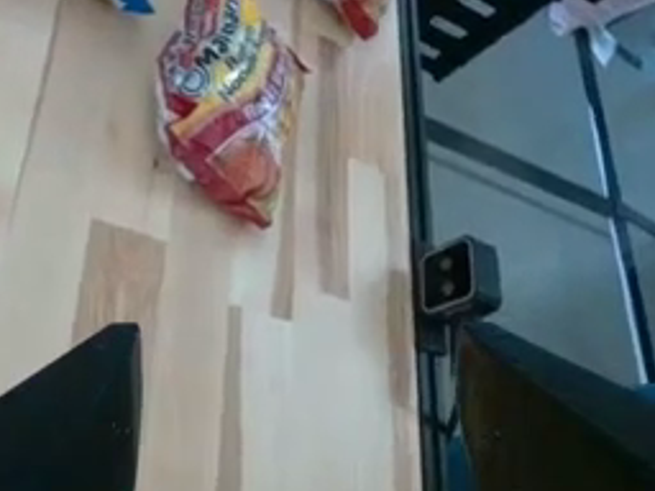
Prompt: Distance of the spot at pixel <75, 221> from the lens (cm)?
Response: 43.6 cm

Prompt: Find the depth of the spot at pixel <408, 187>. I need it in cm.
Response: 62.0 cm

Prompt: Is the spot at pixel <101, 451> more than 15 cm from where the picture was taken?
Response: no

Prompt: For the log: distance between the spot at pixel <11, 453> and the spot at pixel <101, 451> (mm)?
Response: 15 mm

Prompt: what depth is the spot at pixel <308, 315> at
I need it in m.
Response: 0.513 m

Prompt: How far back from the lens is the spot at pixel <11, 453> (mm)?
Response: 67 mm

